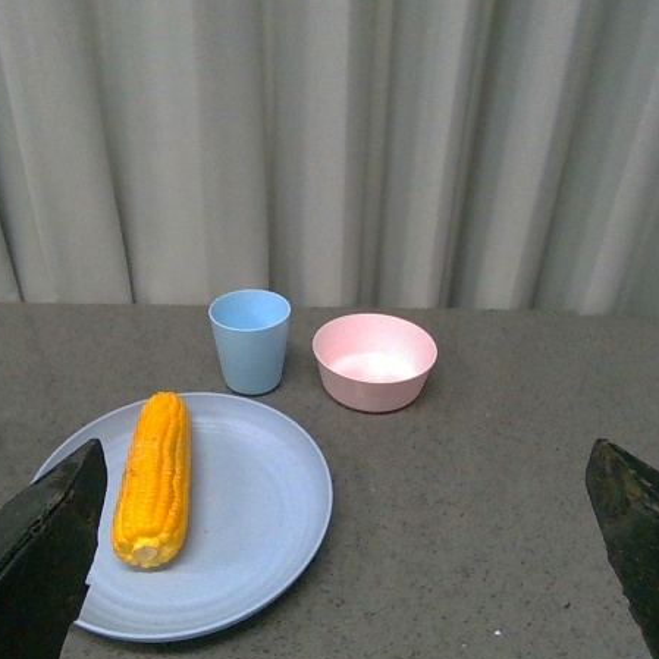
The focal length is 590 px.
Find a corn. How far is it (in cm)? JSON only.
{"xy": [150, 517], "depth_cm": 38.0}
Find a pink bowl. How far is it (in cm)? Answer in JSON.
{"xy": [376, 358], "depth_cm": 61.5}
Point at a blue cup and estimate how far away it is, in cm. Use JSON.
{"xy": [251, 316], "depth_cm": 58.9}
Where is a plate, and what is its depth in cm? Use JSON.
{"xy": [261, 480], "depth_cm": 46.7}
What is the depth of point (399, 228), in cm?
70.8
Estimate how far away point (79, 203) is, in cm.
65.8
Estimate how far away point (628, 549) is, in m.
0.088
